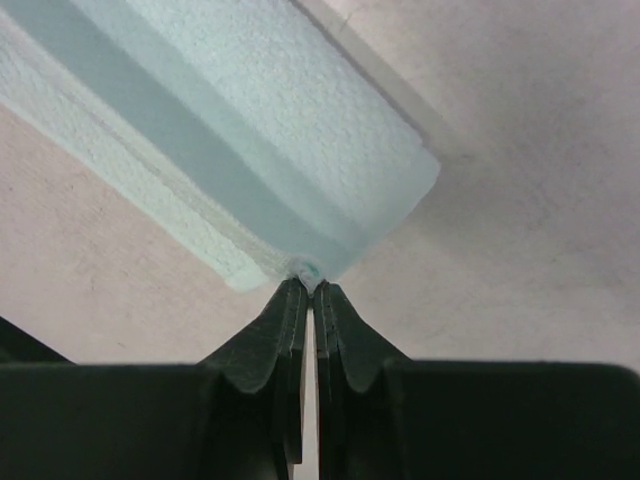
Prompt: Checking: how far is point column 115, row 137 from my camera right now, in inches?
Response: About 7.3 inches

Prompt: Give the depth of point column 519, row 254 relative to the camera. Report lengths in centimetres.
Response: About 19.4 centimetres

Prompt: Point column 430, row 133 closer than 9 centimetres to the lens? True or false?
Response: False

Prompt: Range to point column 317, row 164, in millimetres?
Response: About 177 millimetres

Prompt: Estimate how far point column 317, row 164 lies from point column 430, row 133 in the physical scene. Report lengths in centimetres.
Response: About 4.5 centimetres

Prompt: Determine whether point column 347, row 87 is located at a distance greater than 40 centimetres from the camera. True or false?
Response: False

